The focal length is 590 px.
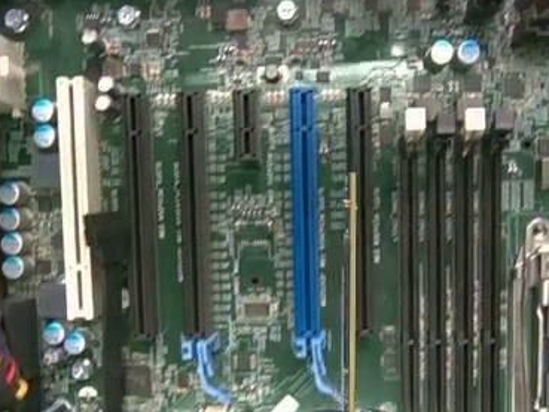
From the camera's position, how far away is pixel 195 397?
8.80 inches

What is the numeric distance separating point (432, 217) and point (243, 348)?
0.087 m

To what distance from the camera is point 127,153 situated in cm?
21.6

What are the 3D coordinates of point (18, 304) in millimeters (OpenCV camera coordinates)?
(-92, 36, 214)

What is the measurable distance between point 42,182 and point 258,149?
3.20 inches

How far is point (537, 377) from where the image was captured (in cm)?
21.1

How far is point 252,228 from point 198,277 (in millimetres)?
27

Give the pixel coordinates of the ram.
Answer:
[353,305]

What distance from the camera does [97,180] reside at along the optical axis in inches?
8.70

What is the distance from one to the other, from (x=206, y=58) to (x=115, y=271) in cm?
8.5

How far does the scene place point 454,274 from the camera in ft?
0.705

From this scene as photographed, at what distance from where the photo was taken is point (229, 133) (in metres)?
0.223

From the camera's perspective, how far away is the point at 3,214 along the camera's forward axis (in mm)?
220

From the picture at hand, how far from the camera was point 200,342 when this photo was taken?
0.209m

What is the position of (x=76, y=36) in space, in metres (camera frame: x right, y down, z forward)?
(-0.073, -0.063, 0.227)
